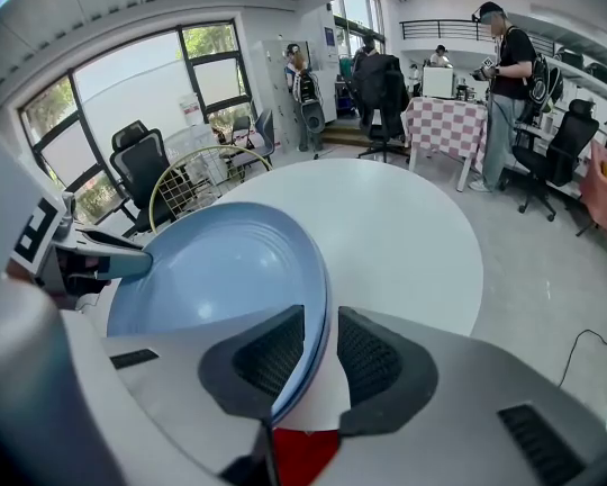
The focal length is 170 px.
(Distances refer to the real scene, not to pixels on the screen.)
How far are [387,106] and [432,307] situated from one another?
174.1 cm

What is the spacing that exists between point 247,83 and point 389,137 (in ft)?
8.329

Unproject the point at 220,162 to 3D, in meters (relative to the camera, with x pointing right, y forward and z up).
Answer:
(-1.124, 2.023, 1.038)

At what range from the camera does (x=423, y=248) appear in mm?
184

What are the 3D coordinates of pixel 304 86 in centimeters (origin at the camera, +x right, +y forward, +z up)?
(-4.5, 163.3, 196.7)

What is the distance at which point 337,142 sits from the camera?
2.378 metres

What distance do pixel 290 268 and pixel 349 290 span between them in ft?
0.247

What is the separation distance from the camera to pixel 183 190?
1.234 m

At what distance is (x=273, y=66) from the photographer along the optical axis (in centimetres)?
166.2

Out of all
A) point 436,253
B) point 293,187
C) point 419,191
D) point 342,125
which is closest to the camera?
point 436,253

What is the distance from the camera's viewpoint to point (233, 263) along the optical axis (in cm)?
18.6

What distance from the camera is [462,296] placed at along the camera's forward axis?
5.24 inches

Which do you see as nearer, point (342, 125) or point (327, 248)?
point (327, 248)

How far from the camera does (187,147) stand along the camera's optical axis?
1491 mm

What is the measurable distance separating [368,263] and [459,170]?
204.9 centimetres

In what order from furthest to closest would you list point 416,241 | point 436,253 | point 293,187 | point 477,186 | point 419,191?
1. point 477,186
2. point 293,187
3. point 419,191
4. point 416,241
5. point 436,253

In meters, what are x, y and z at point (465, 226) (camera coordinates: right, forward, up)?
(0.228, 0.178, 0.017)

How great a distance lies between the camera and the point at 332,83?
2.258 metres

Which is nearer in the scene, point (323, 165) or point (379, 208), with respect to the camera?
point (379, 208)

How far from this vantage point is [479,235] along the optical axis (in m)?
0.772

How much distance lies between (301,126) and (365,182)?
8.215 feet

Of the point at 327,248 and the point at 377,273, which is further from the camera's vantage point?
the point at 327,248

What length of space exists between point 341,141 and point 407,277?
273.7cm
